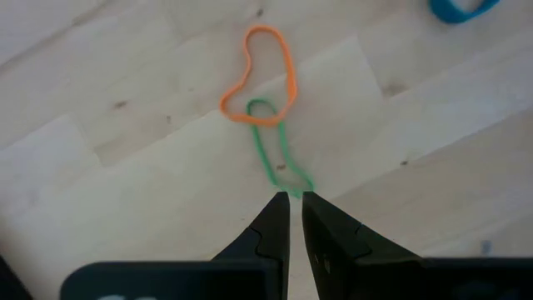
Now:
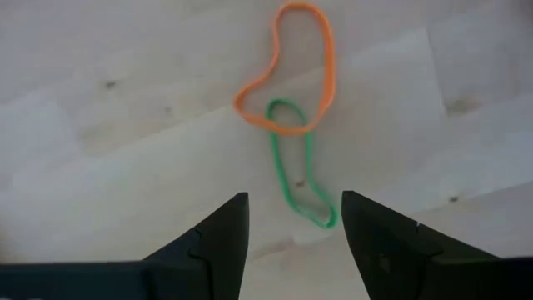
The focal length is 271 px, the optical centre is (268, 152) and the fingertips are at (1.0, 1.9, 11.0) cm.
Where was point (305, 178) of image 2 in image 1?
[284, 161]
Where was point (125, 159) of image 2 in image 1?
[136, 164]
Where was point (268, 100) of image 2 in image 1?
[246, 102]
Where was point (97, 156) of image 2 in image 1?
[112, 164]
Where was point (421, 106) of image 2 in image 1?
[364, 93]
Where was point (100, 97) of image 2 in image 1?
[112, 115]
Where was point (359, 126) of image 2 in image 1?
[320, 113]
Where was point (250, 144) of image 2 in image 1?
[236, 138]
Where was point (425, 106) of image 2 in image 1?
[366, 92]
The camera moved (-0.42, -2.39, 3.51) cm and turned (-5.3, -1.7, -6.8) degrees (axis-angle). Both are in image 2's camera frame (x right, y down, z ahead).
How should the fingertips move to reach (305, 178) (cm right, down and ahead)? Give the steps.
In image 1: (284, 161)
Lens distortion: small
Corrected for the turn = (284, 161) rotated by (5.3, 1.7, 6.8) degrees = (292, 138)
Shift in y = 138 - 178 = -40 px
Pixels from centre = 138 - 152 = -14 px
Depth = (focal length * move down - pixels from centre * move ahead) / shift = (271 * (-2.39) - (-14) * 3.51) / (-40) = (-647.69 - (-49.14)) / (-40) = -598.55 / (-40) = 15.0 cm
Right of the camera = (x - centre x) * depth / focal length = (305 - 268) * 15.0 / 271 = 2.0 cm
Down from the camera = (y - centre y) * depth / focal length = (178 - 152) * 15.0 / 271 = 1.4 cm
Offset = (right, down, depth) - fingertips = (2.0, 1.4, 15.0) - (1.0, 1.9, 11.0) = (1.0, -0.5, 4.0) cm
Would the fingertips close on that exact spot? no
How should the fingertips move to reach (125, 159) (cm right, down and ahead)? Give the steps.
In image 1: (136, 164)
Lens distortion: small
Corrected for the turn = (136, 164) rotated by (5.3, 1.7, 6.8) degrees = (146, 124)
Shift in y = 124 - 159 = -35 px
Pixels from centre = 124 - 152 = -28 px
Depth = (focal length * move down - pixels from centre * move ahead) / shift = (271 * (-2.39) - (-28) * 3.51) / (-35) = (-647.69 - (-98.28)) / (-35) = -549.41 / (-35) = 15.7 cm
Right of the camera = (x - centre x) * depth / focal length = (125 - 268) * 15.7 / 271 = -8.3 cm
Down from the camera = (y - centre y) * depth / focal length = (159 - 152) * 15.7 / 271 = 0.4 cm
Offset = (right, down, depth) - fingertips = (-8.3, 0.4, 15.7) - (1.0, 1.9, 11.0) = (-9.3, -1.5, 4.7) cm
Would the fingertips close on that exact spot? no
